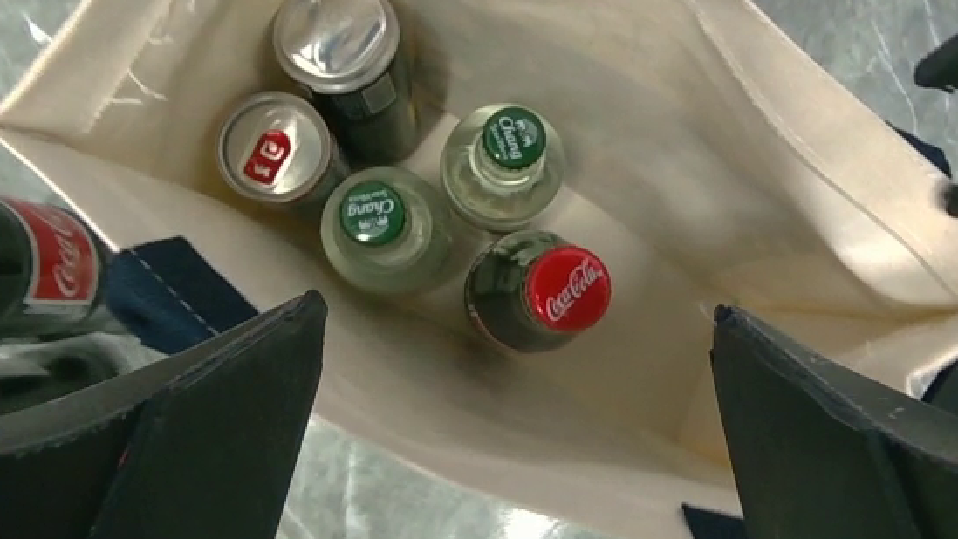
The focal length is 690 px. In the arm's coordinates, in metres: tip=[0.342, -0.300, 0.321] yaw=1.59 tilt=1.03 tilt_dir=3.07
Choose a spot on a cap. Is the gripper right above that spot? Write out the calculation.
Cap: at (567, 281)
Spot straight below the gripper: (483, 324)
Gap right in the picture ≈ 0.021 m
Gap up in the picture ≈ 0.012 m
Picture right, in the arm's axes = (cos(yaw), sin(yaw)) = (cos(1.59), sin(1.59)) = (-0.019, 1.000)
Picture up, in the arm's axes = (-sin(yaw), cos(yaw)) = (-1.000, -0.019)
Move = gap right × picture right + gap up × picture up = 0.021 × (-0.019, 1.000) + 0.012 × (-1.000, -0.019) = (-0.012, 0.021) m
Goal = tip + move = (0.342, -0.300) + (-0.012, 0.021) = (0.330, -0.279) m
Distance to move = √((-0.012)² + 0.021²) = 0.024 m
Lined up (within 0.02 m)? 0.024 ≥ 0.02, so no
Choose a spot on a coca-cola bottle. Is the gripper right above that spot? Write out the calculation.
Coca-cola bottle: at (47, 257)
Spot straight below the gripper: (483, 324)
Gap right in the picture ≈ -0.176 m
Gap up in the picture ≈ 0.024 m
Picture right, in the arm's axes = (cos(yaw), sin(yaw)) = (cos(1.59), sin(1.59)) = (-0.019, 1.000)
Picture up, in the arm's axes = (-sin(yaw), cos(yaw)) = (-1.000, -0.019)
Move = gap right × picture right + gap up × picture up = -0.176 × (-0.019, 1.000) + 0.024 × (-1.000, -0.019) = (-0.021, -0.176) m
Goal = tip + move = (0.342, -0.300) + (-0.021, -0.176) = (0.321, -0.476) m
Distance to move = √((-0.021)² + (-0.176)²) = 0.177 m
Lined up (within 0.02 m)? 0.177 ≥ 0.02, so no
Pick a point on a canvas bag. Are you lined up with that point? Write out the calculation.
Canvas bag: at (733, 178)
Spot straight below the gripper: (483, 324)
Gap right in the picture ≈ 0.117 m
Gap up in the picture ≈ 0.071 m
Picture right, in the arm's axes = (cos(yaw), sin(yaw)) = (cos(1.59), sin(1.59)) = (-0.019, 1.000)
Picture up, in the arm's axes = (-sin(yaw), cos(yaw)) = (-1.000, -0.019)
Move = gap right × picture right + gap up × picture up = 0.117 × (-0.019, 1.000) + 0.071 × (-1.000, -0.019) = (-0.073, 0.116) m
Goal = tip + move = (0.342, -0.300) + (-0.073, 0.116) = (0.269, -0.184) m
Distance to move = √((-0.073)² + 0.116²) = 0.137 m
Lined up (within 0.02 m)? 0.137 ≥ 0.02, so no
